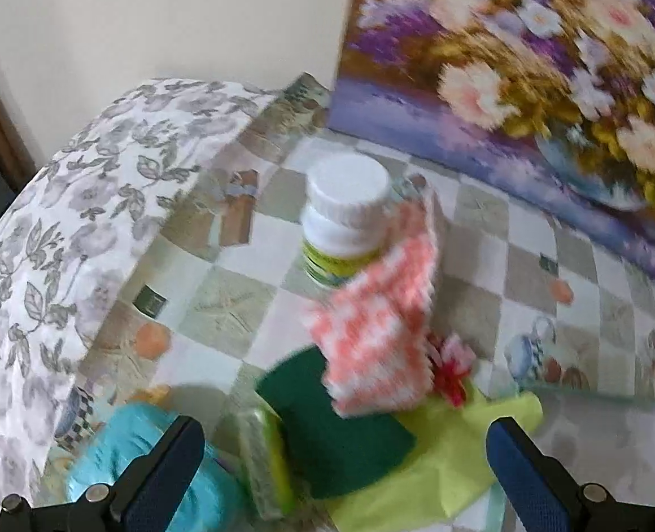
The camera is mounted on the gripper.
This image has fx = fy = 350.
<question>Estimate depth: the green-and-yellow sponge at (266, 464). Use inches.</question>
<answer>6.5 inches.</answer>
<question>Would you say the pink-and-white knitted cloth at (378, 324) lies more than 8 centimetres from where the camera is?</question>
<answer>Yep.</answer>
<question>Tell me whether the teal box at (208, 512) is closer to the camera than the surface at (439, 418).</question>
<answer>Yep.</answer>
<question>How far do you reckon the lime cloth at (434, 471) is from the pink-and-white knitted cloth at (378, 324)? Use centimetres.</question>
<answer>11.8 centimetres.</answer>
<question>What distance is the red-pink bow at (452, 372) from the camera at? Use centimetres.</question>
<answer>22.6 centimetres.</answer>
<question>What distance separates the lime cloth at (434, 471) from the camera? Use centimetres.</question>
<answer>20.1 centimetres.</answer>
